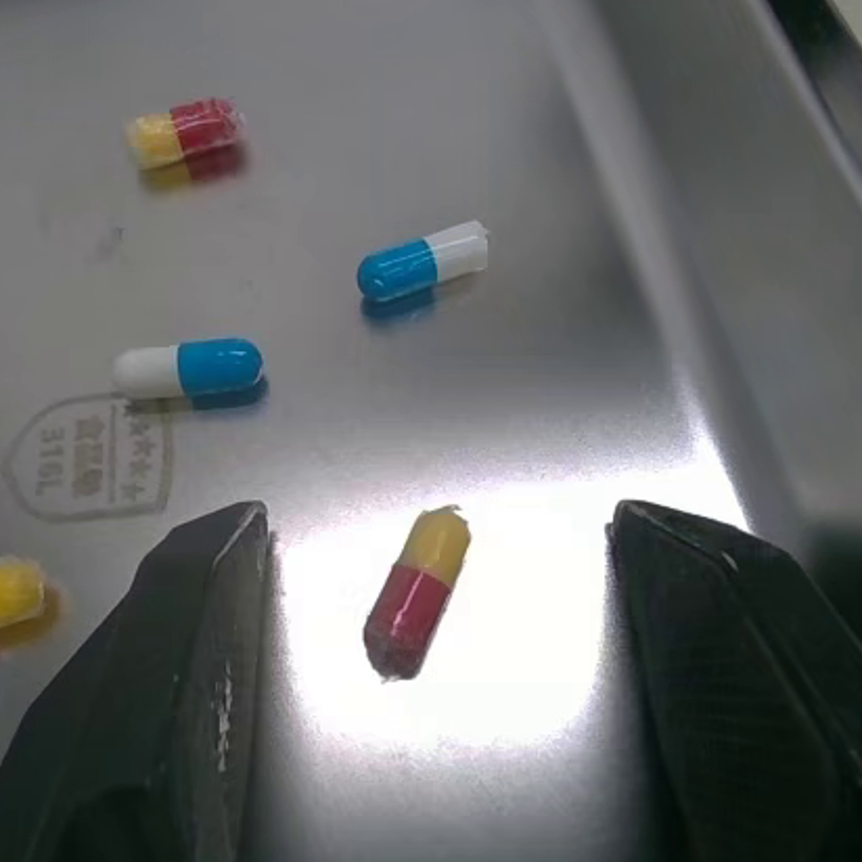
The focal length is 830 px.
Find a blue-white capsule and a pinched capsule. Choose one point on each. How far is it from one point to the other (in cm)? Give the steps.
Blue-white capsule: pixel (409, 268), depth ≈ 11.8 cm
Pinched capsule: pixel (415, 595), depth ≈ 9.8 cm
Difference in the image plane ≈ 4.3 cm
Depth difference = 11.8 - 9.8 = 2.0 cm
Straight-line distance = √(difference in the image plane² + depth difference²) = √(4.3² + 2.0²) = 4.7 cm
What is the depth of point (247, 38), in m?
0.153
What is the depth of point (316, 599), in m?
0.103
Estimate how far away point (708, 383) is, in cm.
11.1
